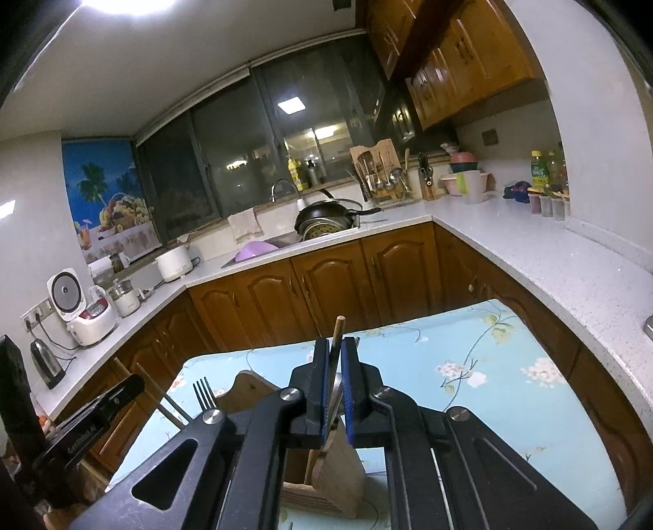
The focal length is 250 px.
* **the surface at (241,347) compared to the surface at (514,352), nearer:** the surface at (514,352)
* **the surface at (223,220) camera distance:** 1.74m
* **Distance (the surface at (241,347), the surface at (454,471)):** 1.60m
* **larger camera distance the surface at (418,349) or the surface at (454,471):** the surface at (418,349)
* **the surface at (144,286) camera distance:** 1.46m
* **est. distance the surface at (231,276) to the surface at (418,349):** 1.12m
* **dist the surface at (514,352) to the surface at (223,220):** 1.89m
